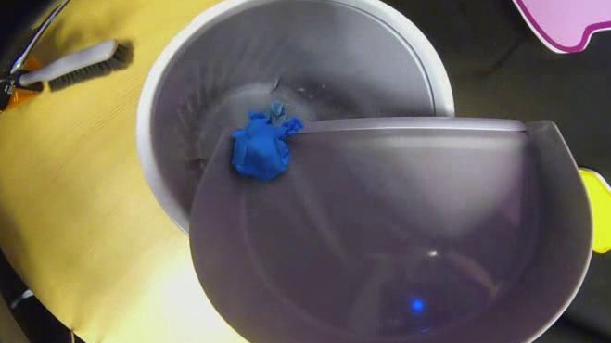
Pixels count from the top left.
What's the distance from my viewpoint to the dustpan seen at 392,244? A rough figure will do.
6 inches
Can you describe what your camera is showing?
A grey dustpan-like scoop is over a round grey bin with a crumpled blue item at its edge, and a brush lies on a yellowish wooden surface to the left.
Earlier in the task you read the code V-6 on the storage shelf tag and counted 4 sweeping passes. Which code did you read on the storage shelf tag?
V-6
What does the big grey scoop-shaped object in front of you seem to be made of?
Smooth plastic
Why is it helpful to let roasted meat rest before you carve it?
Resting helps the meat hold on to its juices when it is cut.
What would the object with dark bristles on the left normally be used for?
Brushing or scrubbing
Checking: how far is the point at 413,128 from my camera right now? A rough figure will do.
6 inches
